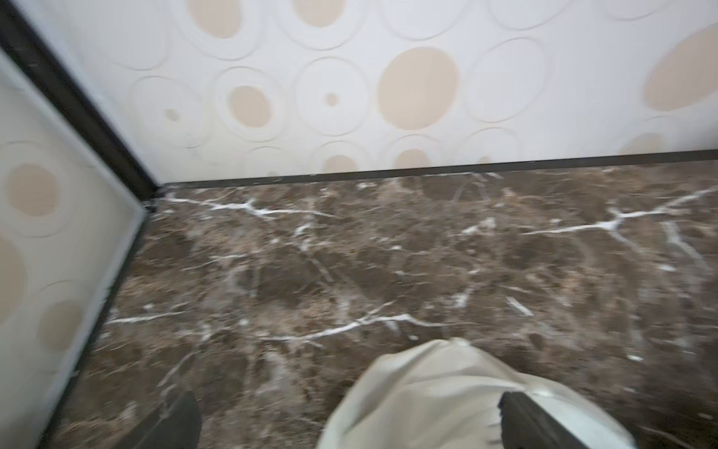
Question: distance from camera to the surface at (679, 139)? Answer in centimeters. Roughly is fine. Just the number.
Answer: 47

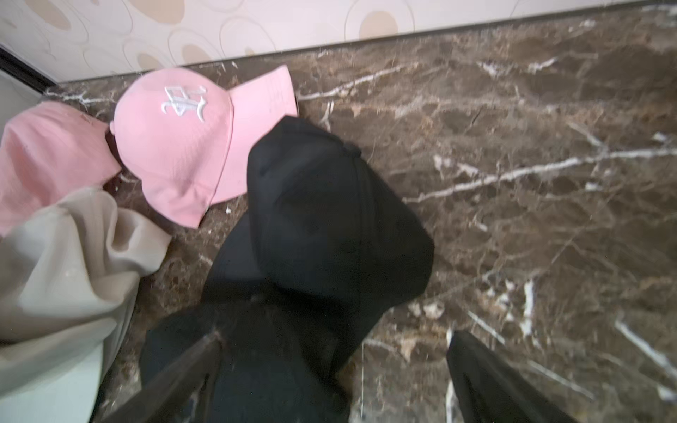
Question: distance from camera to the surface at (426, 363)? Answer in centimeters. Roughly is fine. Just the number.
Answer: 19

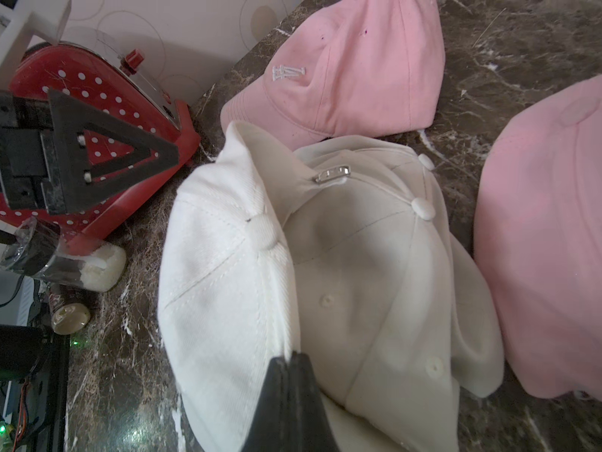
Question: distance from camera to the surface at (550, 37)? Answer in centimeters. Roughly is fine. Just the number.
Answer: 24

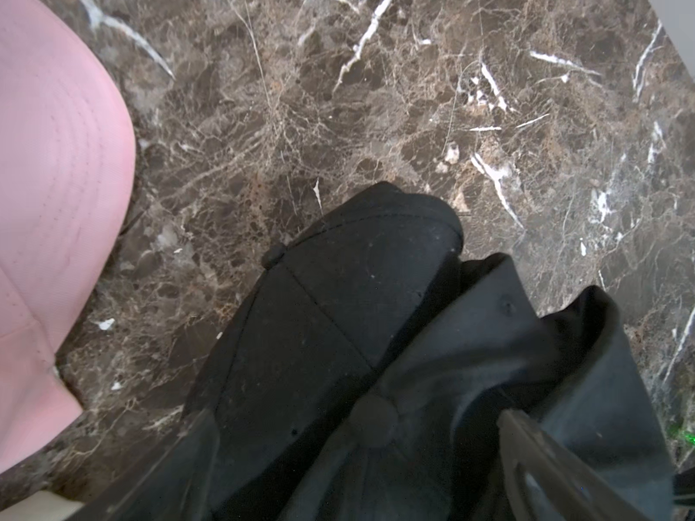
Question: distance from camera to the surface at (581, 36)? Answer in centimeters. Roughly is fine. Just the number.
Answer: 27

